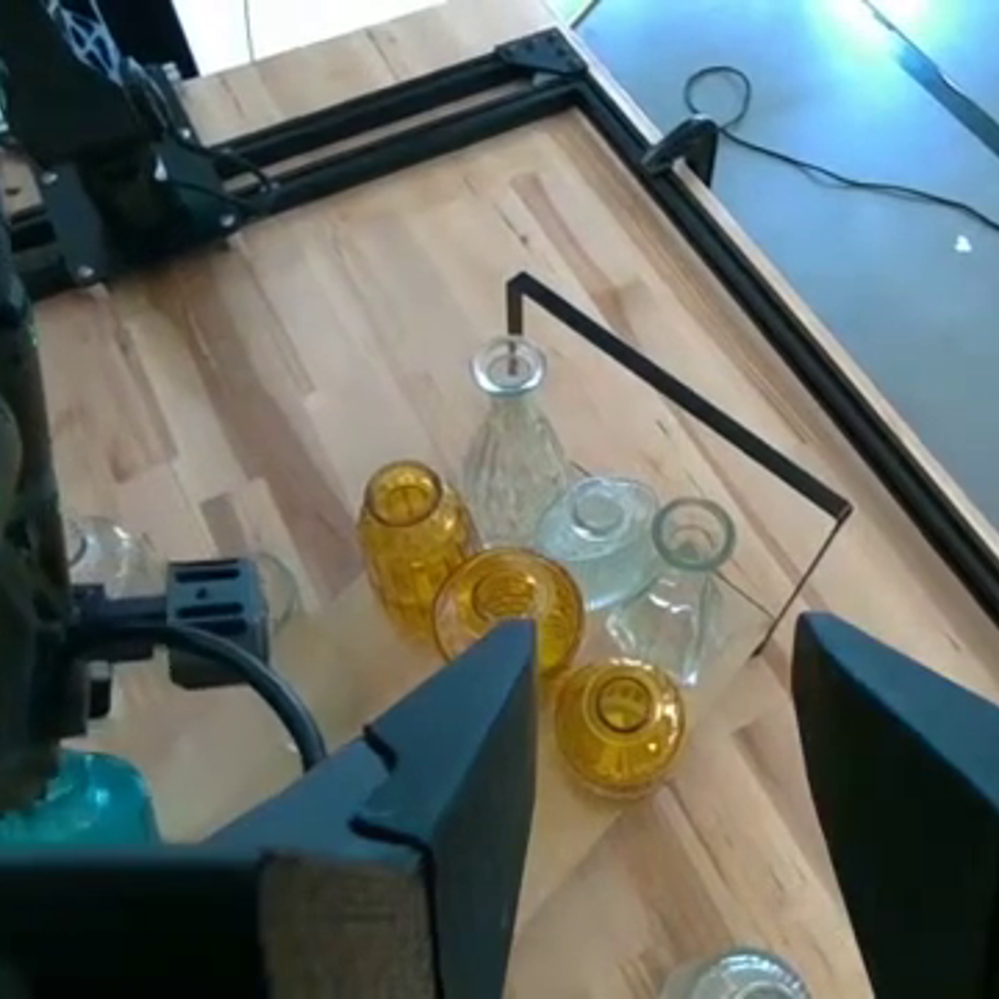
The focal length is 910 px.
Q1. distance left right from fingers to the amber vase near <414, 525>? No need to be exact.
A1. Approximately 4 inches left.

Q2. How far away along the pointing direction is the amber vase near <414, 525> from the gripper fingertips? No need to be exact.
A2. About 12 inches.

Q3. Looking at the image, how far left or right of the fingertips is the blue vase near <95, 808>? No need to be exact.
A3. It's 8 inches left.

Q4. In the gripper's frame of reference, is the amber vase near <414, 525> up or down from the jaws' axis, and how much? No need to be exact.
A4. The gripper should go 4 inches down.

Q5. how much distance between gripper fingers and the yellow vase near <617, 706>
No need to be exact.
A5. It measures 12 inches.

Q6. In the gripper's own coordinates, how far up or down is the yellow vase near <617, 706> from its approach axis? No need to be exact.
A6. It's 7 inches down.

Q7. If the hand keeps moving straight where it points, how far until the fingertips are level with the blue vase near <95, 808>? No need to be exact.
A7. About 7 inches along the axis.

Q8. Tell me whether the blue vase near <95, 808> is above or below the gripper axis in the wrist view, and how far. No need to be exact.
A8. The blue vase near <95, 808> is 7 inches down.

